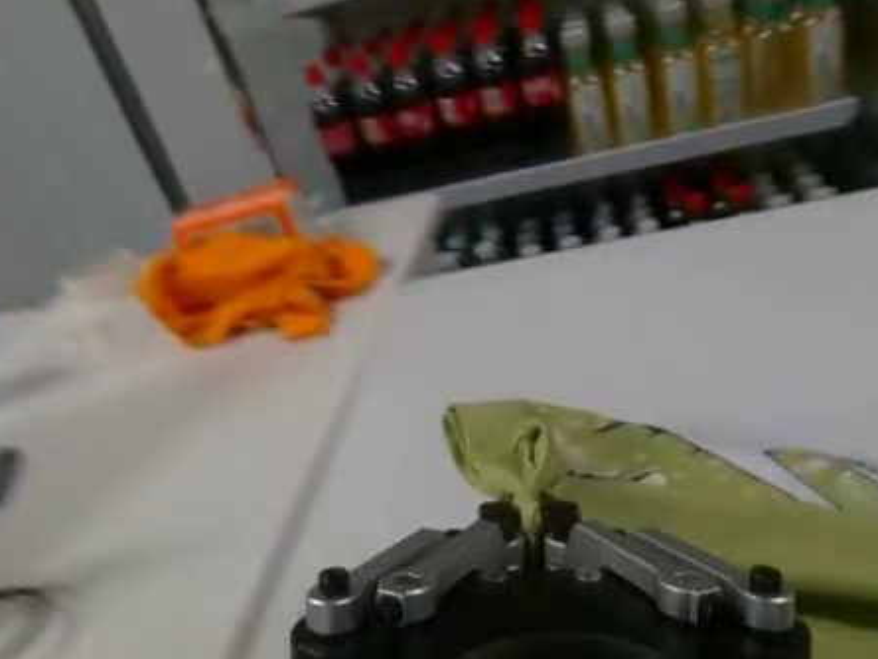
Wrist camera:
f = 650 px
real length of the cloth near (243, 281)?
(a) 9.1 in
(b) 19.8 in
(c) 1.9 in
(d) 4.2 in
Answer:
(a)
